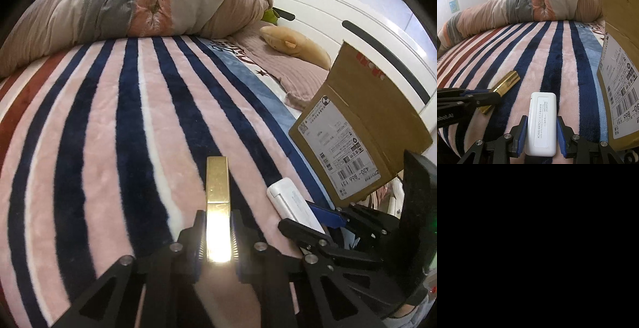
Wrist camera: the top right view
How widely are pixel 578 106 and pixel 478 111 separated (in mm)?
163

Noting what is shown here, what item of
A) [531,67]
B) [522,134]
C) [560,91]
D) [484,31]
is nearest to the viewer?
[522,134]

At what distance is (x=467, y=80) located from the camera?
0.197 meters

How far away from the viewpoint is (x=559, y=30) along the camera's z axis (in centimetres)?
34.6

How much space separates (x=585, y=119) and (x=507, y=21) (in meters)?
0.624

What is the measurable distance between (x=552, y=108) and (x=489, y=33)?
1.889 ft

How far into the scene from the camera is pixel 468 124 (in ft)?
0.393

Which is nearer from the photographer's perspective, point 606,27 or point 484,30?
point 606,27

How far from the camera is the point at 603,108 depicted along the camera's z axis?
0.391 feet

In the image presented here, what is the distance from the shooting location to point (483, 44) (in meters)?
0.354

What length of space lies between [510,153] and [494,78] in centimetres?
16.2

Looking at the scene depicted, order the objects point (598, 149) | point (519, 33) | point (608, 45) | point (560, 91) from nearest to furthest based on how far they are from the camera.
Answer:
point (598, 149), point (608, 45), point (560, 91), point (519, 33)

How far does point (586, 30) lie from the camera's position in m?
0.352

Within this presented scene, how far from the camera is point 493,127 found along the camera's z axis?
11.6 cm

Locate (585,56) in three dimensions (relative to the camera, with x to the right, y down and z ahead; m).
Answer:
(0.113, -0.064, 0.207)

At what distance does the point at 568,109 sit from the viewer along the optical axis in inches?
5.01

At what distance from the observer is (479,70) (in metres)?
0.216

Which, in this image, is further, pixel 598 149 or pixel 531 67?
pixel 531 67

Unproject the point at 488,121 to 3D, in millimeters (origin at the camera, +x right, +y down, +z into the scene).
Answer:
(-76, 57, 123)

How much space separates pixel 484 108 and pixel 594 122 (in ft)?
0.535

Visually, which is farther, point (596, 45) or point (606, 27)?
point (596, 45)

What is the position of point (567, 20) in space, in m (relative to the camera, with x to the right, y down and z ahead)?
(0.176, -0.395, 0.493)

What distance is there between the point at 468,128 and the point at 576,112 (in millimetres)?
174
